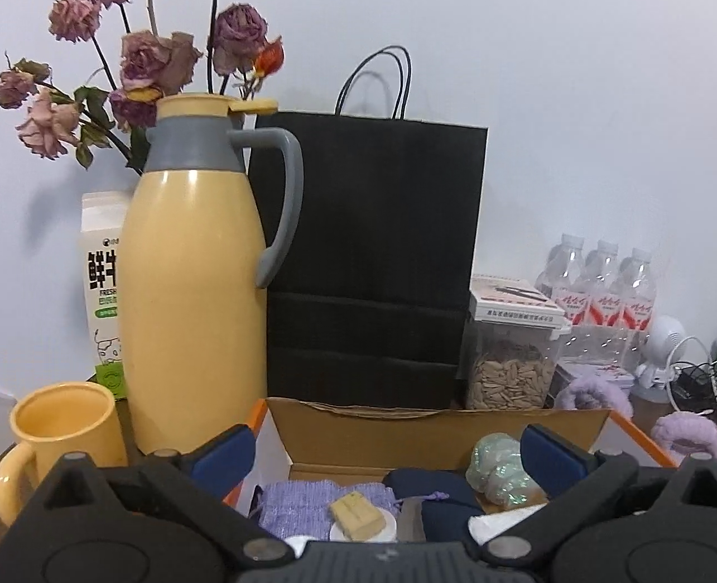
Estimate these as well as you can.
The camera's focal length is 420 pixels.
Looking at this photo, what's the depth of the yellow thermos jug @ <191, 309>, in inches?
11.7 inches.
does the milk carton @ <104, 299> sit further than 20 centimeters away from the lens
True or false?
True.
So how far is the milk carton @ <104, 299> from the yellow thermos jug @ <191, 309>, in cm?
16.9 centimeters.
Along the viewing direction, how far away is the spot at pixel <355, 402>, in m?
0.465 meters.
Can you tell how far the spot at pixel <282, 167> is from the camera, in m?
0.433 meters.
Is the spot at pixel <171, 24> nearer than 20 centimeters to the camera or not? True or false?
False.
